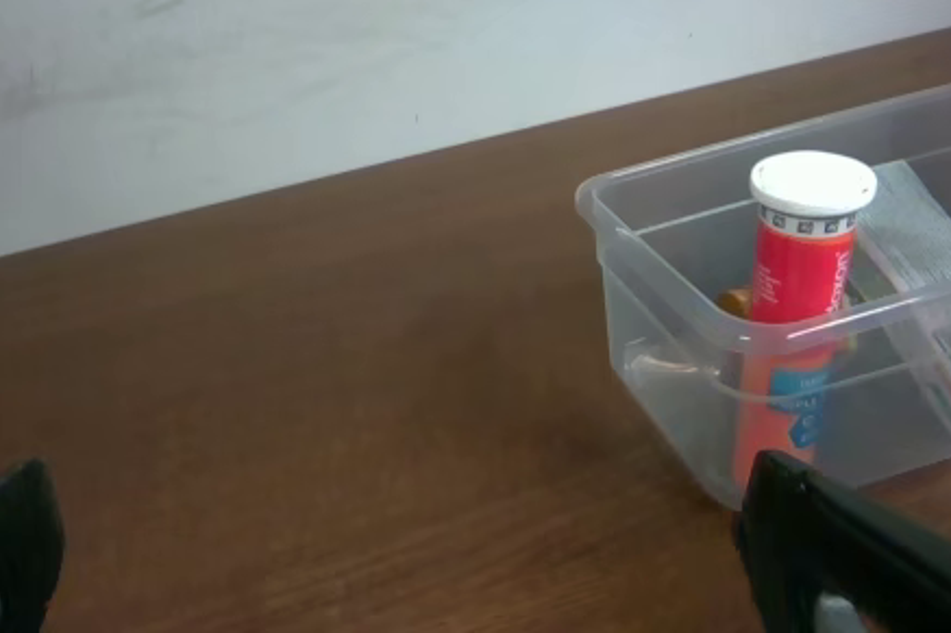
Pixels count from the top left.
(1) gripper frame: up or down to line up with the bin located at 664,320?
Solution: Down.
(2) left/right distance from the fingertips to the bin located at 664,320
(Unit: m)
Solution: Right 0.100 m.
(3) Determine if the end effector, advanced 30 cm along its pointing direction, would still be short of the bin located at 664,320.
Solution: No.
